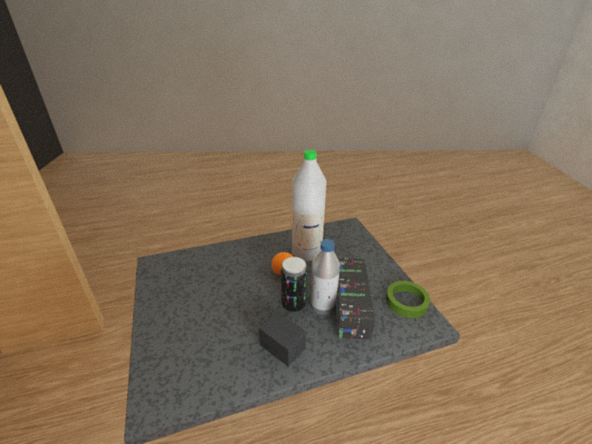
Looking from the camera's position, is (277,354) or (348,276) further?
(348,276)

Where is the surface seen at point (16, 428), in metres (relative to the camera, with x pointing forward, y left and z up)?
(1.369, 1.112, -0.823)

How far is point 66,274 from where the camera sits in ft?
5.02

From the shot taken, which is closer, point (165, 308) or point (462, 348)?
point (165, 308)

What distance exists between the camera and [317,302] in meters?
0.80

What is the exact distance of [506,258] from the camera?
228.5cm

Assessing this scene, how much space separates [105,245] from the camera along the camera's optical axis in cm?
236.2

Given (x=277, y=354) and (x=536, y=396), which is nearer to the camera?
(x=277, y=354)

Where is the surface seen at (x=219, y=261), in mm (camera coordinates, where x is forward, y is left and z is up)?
(977, 217, -112)

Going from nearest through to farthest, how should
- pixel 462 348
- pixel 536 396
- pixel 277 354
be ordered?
pixel 277 354, pixel 536 396, pixel 462 348

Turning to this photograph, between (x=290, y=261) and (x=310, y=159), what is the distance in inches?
10.02

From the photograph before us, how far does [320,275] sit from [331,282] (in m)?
0.03

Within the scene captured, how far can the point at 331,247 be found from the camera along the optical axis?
28.75 inches

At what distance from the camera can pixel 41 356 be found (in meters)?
1.64

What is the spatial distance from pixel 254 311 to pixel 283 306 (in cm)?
7.0

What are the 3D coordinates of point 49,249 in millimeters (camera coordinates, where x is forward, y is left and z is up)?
(1446, 1037, -117)

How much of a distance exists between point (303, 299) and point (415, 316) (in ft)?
0.87

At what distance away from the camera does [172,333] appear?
0.77 meters

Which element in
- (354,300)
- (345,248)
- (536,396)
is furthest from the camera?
(536,396)

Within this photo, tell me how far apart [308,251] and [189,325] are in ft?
1.20

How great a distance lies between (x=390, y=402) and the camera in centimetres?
147.3

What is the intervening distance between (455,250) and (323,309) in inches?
72.95

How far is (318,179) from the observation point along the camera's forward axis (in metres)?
0.86
